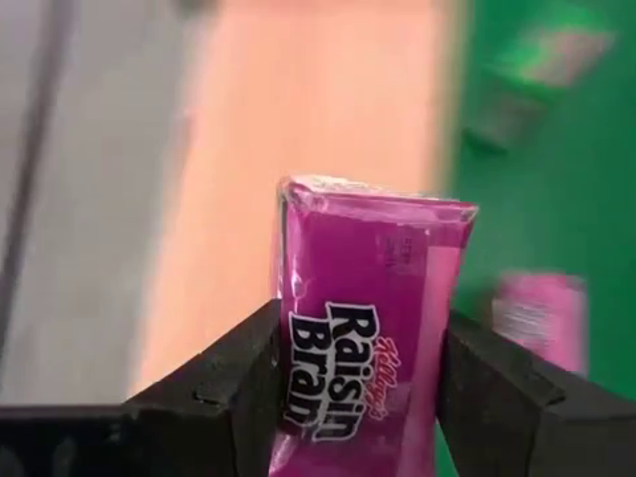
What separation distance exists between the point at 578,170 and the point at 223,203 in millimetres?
352

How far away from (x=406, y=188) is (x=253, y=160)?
0.117m

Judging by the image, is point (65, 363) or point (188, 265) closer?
point (188, 265)

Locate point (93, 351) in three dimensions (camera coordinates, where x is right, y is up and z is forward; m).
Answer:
(-0.728, -0.368, 1.373)

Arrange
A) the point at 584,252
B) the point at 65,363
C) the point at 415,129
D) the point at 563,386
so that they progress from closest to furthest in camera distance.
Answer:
the point at 563,386, the point at 415,129, the point at 584,252, the point at 65,363

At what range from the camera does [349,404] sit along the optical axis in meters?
0.087

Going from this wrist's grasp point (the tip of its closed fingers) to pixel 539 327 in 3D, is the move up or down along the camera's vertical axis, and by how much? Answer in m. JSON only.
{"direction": "down", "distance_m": 0.042}

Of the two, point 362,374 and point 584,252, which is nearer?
point 362,374

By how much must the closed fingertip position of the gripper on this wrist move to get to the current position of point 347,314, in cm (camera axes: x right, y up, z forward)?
(-0.4, 0.5, -2.6)

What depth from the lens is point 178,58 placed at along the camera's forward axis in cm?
152.9

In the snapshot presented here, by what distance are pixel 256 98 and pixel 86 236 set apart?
1.343m

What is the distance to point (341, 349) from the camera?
85 mm

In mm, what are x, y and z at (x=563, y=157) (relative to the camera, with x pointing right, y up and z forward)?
(249, 83, 435)

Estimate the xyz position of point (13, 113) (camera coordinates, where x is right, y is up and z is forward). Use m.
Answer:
(-1.150, 0.473, 1.602)

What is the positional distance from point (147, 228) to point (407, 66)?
1.275 m

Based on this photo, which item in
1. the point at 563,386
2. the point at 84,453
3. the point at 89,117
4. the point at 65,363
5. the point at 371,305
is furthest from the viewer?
the point at 89,117

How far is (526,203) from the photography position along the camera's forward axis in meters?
0.432

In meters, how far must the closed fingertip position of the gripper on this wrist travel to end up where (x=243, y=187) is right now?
0.234

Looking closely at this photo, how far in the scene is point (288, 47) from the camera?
345 millimetres

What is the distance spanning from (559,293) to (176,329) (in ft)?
0.897

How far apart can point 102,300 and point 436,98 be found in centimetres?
138.3

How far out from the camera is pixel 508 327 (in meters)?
0.340

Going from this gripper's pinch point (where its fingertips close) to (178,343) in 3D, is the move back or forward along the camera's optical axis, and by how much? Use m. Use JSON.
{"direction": "forward", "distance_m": 0.202}

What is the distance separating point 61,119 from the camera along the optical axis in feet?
5.124

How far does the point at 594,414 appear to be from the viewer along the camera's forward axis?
53 millimetres

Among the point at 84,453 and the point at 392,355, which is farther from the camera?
the point at 392,355

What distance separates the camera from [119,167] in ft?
4.871
